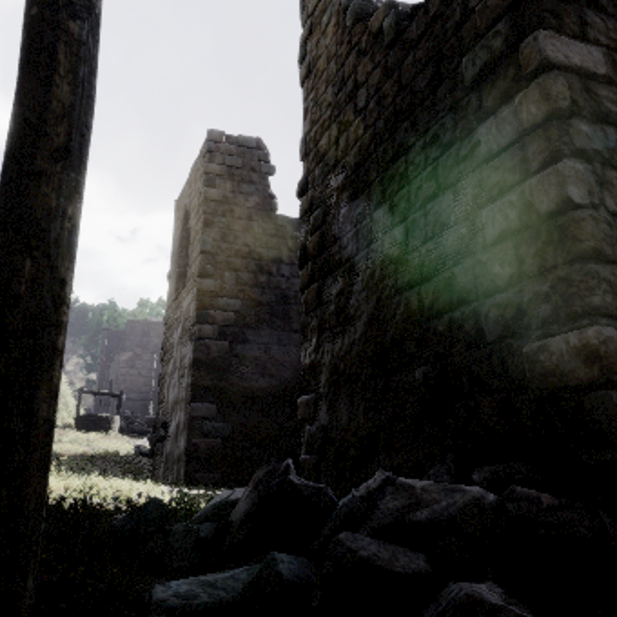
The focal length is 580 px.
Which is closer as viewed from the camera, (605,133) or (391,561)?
(391,561)

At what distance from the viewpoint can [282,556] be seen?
3144mm

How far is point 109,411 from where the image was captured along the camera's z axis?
46.6 meters

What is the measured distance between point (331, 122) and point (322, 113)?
56 cm

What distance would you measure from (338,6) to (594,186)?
6696 mm

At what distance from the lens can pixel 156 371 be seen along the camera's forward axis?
180 feet

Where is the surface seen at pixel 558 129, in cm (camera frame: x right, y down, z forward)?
(198, -142, 444)

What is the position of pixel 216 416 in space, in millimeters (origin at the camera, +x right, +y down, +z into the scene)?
(-2412, 2772, 15917)

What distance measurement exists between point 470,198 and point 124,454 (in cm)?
2161

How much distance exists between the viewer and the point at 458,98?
5.74 meters

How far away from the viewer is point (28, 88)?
9.91ft

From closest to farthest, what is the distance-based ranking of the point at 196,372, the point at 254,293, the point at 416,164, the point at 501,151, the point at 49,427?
1. the point at 49,427
2. the point at 501,151
3. the point at 416,164
4. the point at 196,372
5. the point at 254,293

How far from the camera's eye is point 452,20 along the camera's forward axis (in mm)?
5916

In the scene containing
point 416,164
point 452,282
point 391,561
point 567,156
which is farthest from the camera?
point 416,164

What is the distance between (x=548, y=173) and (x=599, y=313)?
1141 millimetres

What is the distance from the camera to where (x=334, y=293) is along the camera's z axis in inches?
332

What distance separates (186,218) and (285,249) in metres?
4.62

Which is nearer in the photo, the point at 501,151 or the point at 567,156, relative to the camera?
the point at 567,156

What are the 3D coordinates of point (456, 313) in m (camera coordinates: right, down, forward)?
(1.42, 0.02, 5.57)

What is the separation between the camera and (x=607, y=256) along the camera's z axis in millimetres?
4217

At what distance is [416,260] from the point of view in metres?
6.31

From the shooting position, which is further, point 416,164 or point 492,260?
point 416,164

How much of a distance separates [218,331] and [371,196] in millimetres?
9708
